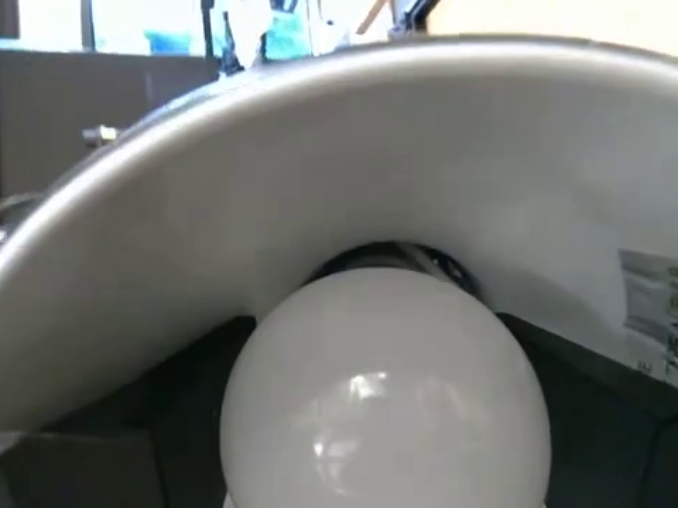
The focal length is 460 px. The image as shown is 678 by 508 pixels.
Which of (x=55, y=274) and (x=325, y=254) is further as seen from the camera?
(x=325, y=254)

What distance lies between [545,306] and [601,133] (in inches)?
1.81

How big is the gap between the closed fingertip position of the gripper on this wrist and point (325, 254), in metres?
0.024

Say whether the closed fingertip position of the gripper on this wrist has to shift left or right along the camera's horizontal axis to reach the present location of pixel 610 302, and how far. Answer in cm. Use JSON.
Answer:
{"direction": "right", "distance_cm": 4.1}

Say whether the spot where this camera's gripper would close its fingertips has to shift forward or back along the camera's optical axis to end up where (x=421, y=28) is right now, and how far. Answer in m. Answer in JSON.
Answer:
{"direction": "forward", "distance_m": 0.527}

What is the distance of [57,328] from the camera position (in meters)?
0.070

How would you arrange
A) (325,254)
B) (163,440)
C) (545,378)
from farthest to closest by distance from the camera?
(325,254) → (545,378) → (163,440)

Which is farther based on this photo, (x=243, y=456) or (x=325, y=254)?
(x=325, y=254)

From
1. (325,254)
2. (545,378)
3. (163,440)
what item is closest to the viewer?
(163,440)

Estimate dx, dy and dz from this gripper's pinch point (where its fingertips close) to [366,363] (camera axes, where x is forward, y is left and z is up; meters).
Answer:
(-0.034, 0.004, 0.001)

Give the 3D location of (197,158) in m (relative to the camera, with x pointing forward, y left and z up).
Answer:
(0.061, 0.019, 0.013)

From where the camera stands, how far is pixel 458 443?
0.230ft

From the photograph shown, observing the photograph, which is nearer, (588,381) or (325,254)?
(588,381)

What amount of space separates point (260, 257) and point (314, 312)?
0.017 metres

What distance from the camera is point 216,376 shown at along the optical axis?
79mm

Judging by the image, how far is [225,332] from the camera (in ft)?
0.304

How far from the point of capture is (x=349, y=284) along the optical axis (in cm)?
8.4

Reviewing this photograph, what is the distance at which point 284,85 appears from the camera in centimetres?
5.5

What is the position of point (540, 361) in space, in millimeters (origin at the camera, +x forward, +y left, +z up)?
(83, -36, -20)

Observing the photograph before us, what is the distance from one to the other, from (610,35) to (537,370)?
0.398 metres

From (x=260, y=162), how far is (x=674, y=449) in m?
0.065

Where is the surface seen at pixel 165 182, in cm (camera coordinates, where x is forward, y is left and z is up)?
(6.2, 2.4, 1.0)

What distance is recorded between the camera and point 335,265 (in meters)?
0.107

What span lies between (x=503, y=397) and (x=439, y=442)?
1.3 cm

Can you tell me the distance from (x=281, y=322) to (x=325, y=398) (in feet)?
0.054

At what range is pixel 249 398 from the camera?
7.7 centimetres

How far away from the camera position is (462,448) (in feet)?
0.230
